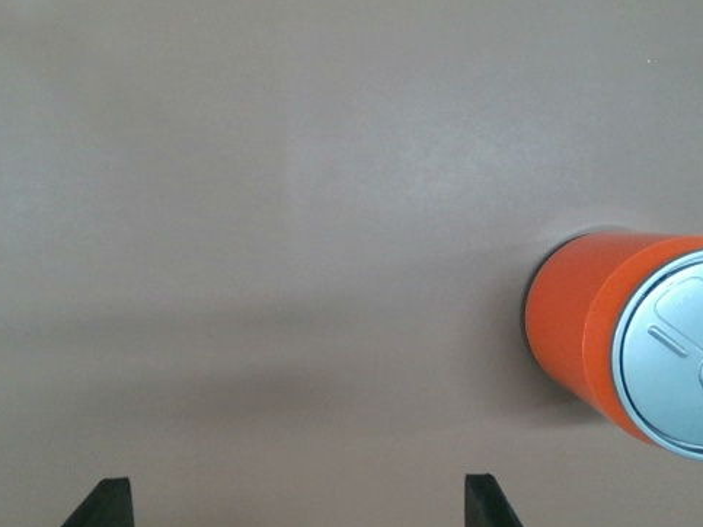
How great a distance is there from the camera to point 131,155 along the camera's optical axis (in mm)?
626

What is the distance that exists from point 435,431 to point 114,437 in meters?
0.38

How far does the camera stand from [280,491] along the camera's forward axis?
2.141 feet

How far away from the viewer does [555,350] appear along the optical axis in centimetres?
53.8

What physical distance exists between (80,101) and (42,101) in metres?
0.04

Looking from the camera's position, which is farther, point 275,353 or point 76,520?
point 275,353

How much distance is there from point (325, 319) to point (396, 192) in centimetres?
16.2

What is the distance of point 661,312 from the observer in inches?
16.60

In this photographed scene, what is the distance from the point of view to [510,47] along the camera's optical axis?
611 mm

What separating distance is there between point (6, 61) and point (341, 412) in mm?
547

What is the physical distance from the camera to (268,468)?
651 millimetres

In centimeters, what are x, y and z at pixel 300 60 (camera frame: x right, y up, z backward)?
(-5.6, 22.0, -61.5)

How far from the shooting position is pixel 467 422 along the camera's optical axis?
2.107ft

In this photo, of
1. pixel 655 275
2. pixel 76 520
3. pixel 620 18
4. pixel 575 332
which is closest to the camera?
pixel 76 520

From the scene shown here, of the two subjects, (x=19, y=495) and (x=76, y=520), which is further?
(x=19, y=495)

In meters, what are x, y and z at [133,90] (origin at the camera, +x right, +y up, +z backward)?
(-0.242, 0.191, -0.621)

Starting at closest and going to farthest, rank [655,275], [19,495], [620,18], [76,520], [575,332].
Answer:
[76,520] → [655,275] → [575,332] → [620,18] → [19,495]

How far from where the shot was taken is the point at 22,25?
2.027 feet

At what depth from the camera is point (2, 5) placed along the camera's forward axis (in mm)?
617

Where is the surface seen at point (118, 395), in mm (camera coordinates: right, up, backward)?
(-273, -155, -648)

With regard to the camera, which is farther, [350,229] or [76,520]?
[350,229]

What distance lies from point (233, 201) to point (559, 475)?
486 mm

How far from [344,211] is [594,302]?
0.28 m
